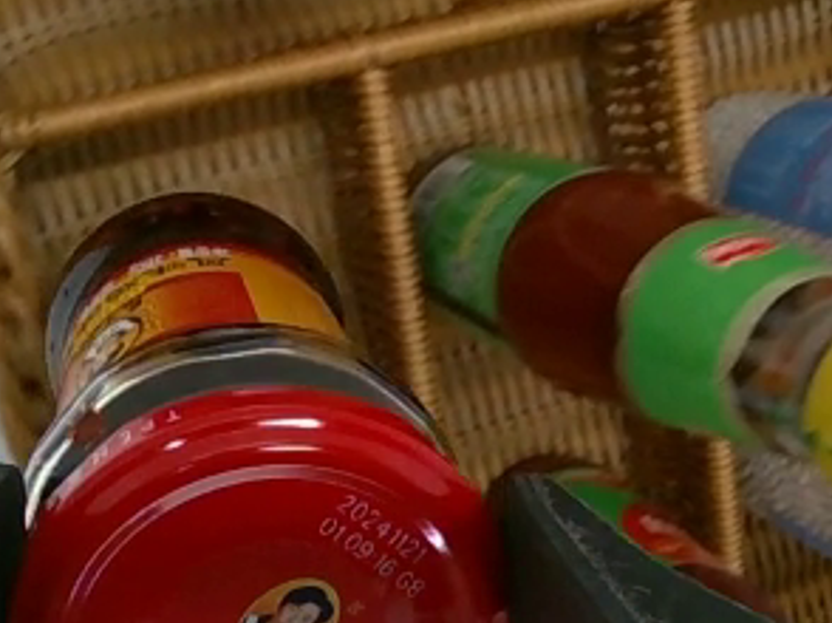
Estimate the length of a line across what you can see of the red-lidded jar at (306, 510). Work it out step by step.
True size: about 5.7 cm
Edge pixels: (29, 536), (480, 494)
Size in pixels = sqrt((480 - 29)^2 + (536 - 494)^2) = 453 px
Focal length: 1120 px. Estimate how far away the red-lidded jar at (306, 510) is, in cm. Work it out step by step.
Distance = focal length * true size / size in pixels = 1120 * 5.7 / 453 = 14.1 cm
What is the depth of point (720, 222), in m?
0.21
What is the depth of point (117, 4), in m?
0.30
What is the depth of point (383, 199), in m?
0.28
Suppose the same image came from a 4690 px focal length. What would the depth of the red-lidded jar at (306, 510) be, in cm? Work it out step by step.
Distance = focal length * true size / size in pixels = 4690 * 5.7 / 453 = 59.0 cm
